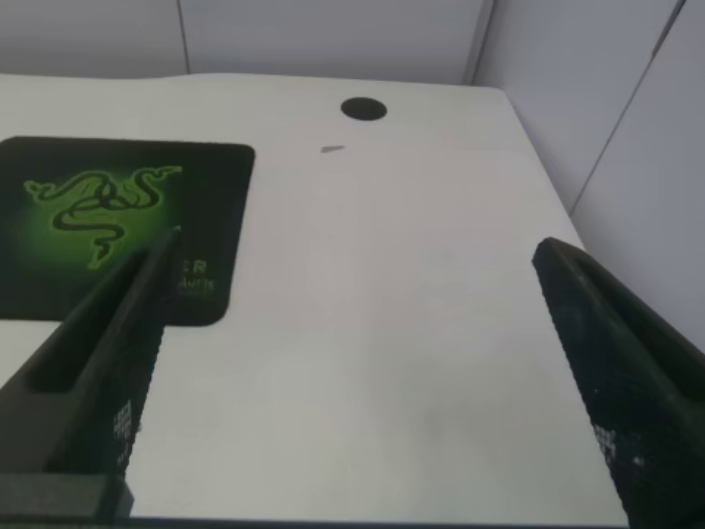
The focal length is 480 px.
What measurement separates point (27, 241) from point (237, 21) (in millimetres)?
400

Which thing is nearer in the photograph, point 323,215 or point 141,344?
point 141,344

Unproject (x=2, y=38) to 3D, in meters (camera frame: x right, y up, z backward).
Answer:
(-0.486, 0.313, -0.628)

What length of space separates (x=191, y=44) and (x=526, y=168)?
0.465 metres

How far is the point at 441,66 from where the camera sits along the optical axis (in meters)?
0.697

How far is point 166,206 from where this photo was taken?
1.460ft

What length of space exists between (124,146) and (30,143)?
103mm

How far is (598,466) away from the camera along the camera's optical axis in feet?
1.006

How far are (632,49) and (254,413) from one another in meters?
0.431

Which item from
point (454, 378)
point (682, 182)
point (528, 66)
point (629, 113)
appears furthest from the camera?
point (528, 66)

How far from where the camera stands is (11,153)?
48.1 cm

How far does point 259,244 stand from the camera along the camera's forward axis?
42.0 cm

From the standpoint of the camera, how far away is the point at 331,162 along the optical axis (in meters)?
0.517

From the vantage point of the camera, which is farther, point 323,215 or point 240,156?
point 240,156

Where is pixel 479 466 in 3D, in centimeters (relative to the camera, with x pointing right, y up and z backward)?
(7.8, -12.6, -30.0)

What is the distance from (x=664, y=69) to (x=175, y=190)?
0.433 m

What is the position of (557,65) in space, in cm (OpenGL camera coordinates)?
(22.5, 22.0, -54.2)

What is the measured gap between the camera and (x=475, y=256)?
0.433 m

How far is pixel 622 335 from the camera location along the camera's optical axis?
93 mm

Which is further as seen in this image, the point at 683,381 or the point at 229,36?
the point at 229,36

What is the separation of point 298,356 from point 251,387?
0.041 meters

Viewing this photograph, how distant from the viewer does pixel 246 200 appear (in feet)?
1.513

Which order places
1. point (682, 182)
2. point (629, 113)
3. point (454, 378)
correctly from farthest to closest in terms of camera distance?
point (629, 113) > point (682, 182) > point (454, 378)
